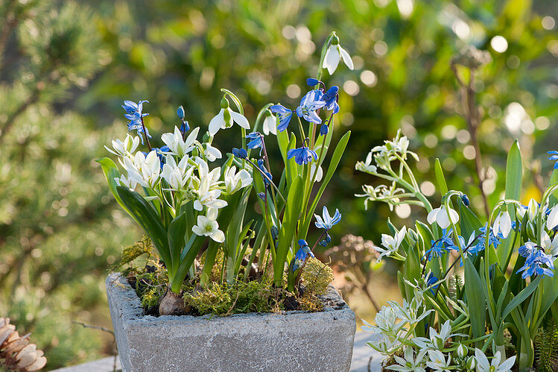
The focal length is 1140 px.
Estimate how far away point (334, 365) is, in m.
0.984
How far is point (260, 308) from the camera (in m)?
0.986
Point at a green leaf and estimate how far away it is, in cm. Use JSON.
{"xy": [514, 172], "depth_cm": 104.7}
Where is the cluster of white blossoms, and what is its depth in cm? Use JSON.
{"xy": [181, 177], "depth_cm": 94.5}
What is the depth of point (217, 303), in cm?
97.0
